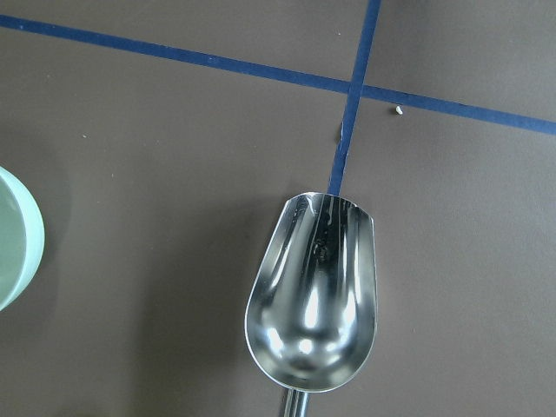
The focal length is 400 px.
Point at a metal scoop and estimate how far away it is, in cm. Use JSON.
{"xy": [311, 307], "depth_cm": 31.2}
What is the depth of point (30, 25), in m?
0.338
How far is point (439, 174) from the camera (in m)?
0.329
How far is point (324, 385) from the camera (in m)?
0.297
